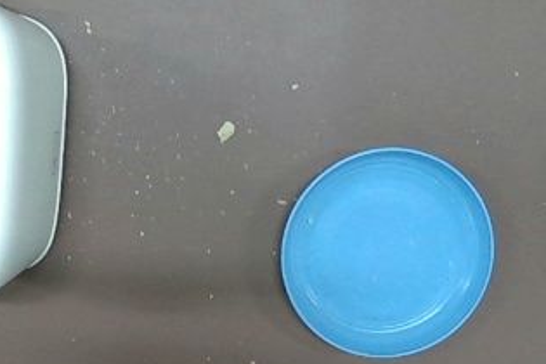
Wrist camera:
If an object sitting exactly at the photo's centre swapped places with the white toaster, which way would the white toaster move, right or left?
right

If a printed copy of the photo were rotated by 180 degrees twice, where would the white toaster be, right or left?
left

